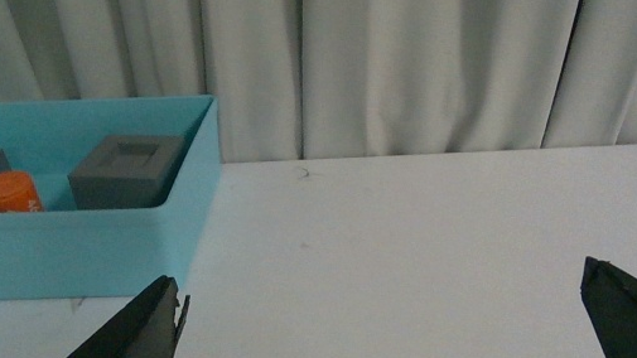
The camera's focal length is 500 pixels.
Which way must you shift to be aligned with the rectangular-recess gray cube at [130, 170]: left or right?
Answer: left
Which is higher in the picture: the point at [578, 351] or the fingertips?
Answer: the fingertips
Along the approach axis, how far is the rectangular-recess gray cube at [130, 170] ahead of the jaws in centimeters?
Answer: roughly 35.0 cm
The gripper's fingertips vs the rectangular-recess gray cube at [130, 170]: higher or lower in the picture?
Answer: lower
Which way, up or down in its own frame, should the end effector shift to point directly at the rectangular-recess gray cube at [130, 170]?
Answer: down
